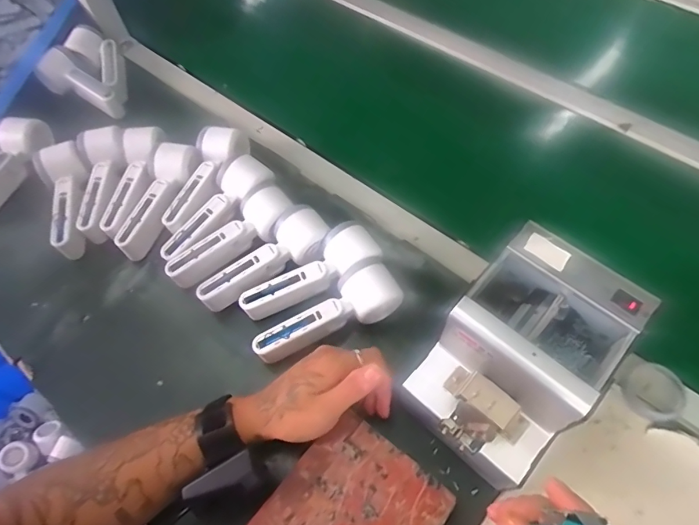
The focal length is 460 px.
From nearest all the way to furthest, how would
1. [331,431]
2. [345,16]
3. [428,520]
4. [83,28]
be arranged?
[428,520], [331,431], [83,28], [345,16]

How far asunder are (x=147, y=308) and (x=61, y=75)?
37.6 cm

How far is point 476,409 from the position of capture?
37.7 centimetres

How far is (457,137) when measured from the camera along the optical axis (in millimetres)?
1052

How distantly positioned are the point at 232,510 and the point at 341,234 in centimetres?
29.3

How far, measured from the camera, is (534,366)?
0.351 metres

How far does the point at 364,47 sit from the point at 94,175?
21.60 inches

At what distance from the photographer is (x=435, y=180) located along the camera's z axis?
1.099 metres

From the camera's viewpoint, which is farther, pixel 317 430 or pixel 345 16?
pixel 345 16

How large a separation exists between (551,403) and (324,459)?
205 mm

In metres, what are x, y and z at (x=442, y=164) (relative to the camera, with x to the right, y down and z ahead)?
(0.218, -0.232, 1.084)

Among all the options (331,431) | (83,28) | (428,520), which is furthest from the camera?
(83,28)

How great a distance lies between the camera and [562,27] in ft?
4.829

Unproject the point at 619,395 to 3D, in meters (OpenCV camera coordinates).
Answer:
(0.270, 0.132, 0.460)

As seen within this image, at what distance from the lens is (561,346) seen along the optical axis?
1.384 feet

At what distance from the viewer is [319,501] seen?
0.401 meters

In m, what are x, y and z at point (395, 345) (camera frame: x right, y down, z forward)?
(0.052, 0.095, 0.527)

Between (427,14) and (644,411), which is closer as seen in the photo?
(644,411)

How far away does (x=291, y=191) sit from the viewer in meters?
0.604

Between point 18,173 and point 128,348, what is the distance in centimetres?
30.2

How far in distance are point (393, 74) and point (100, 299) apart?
27.62 inches

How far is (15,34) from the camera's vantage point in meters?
0.649

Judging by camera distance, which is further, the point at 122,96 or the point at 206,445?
the point at 122,96
